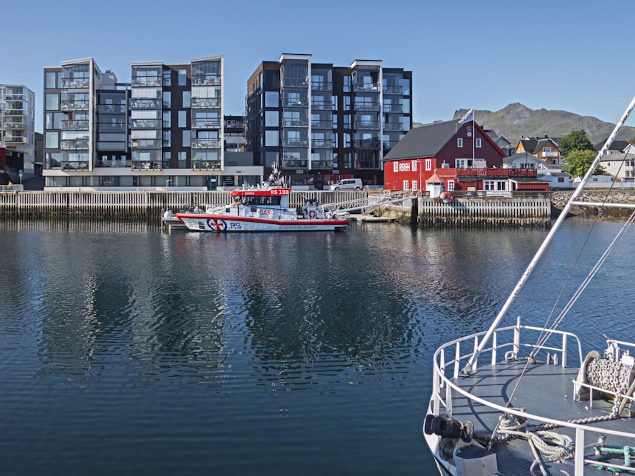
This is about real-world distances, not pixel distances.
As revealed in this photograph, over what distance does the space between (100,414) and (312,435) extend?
18.8 feet

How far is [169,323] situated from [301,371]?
332 inches

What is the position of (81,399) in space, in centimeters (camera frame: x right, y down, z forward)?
(-664, 455, 1780)

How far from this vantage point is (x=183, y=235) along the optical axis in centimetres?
6317

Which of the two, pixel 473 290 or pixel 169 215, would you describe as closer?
pixel 473 290

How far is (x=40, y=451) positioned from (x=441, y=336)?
15.3m

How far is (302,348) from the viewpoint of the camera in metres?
23.2

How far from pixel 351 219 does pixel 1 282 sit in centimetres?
4822

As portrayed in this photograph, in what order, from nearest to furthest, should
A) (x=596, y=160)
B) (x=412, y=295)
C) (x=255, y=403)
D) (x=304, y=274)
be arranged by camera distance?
(x=596, y=160), (x=255, y=403), (x=412, y=295), (x=304, y=274)

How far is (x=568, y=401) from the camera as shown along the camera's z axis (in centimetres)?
1304

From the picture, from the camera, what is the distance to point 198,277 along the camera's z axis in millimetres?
38065

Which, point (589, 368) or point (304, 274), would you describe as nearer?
point (589, 368)

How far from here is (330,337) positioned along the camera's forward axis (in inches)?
967

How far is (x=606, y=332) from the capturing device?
83.2 feet

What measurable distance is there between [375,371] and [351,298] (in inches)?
455

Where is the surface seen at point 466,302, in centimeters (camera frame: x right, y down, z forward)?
(740, 319, 3152)

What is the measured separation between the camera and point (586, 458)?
10.7 metres

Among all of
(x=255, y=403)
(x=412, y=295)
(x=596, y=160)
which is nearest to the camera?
(x=596, y=160)

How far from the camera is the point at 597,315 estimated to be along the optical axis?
92.7 feet

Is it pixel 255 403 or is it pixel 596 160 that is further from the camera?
pixel 255 403

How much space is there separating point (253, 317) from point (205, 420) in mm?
11489

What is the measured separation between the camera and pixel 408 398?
18.1 metres

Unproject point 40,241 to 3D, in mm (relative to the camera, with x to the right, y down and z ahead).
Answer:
(-24616, 319, 56105)
